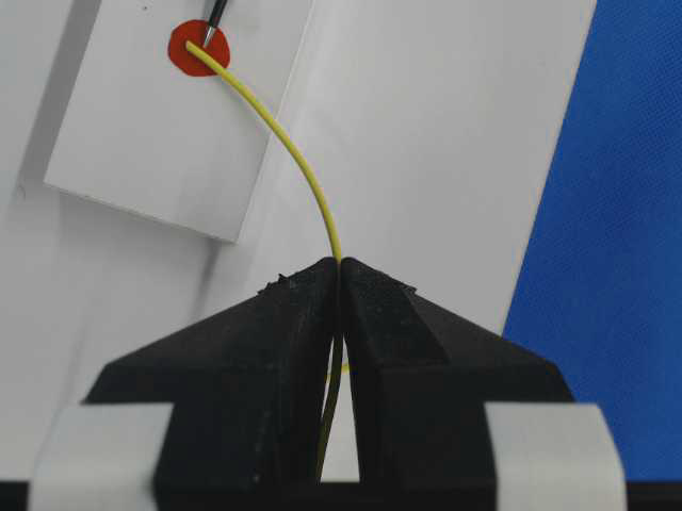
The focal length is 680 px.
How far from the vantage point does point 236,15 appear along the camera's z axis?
18.7cm

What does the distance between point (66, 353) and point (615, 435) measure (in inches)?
7.11

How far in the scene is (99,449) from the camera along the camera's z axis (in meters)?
0.066

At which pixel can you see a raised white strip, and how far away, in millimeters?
[159,138], 186 millimeters

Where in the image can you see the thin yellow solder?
[307,174]

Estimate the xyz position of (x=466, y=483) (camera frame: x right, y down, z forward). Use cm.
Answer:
(1.3, 2.1, 6.2)

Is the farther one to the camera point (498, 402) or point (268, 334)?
point (268, 334)

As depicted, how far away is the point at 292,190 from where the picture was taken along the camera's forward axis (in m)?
0.207

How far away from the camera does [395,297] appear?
121 mm

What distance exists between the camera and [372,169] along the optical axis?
0.211 m

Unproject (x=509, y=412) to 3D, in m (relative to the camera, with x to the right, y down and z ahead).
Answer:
(0.019, 0.017, 0.070)

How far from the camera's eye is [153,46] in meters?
0.184

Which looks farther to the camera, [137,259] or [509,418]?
[137,259]

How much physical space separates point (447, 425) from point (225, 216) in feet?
0.425

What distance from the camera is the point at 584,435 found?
6.7 cm

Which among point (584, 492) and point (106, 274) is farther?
point (106, 274)

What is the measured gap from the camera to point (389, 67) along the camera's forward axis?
21.2 centimetres

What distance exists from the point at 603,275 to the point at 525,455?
181 mm

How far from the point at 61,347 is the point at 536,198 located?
0.503 feet
